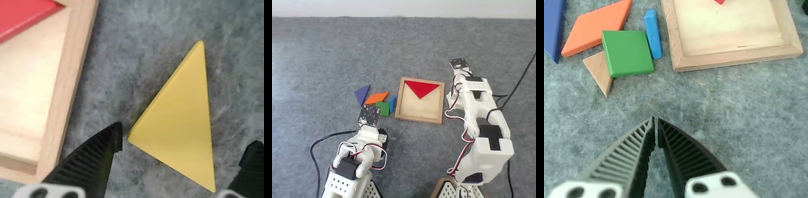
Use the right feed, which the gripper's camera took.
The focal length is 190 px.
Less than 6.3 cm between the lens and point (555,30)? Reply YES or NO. NO.
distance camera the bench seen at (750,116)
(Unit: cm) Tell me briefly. Seen from the camera, the bench seen at (750,116) lies at a depth of 16.3 cm.
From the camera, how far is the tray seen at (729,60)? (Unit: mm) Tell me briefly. The tray seen at (729,60) has a depth from the camera of 162 mm.
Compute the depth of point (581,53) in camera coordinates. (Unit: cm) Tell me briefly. In this image, the depth of point (581,53) is roughly 15.6 cm.
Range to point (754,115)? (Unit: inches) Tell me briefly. Point (754,115) has a depth from the camera of 6.4 in.
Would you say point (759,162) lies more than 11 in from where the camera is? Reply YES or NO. NO.
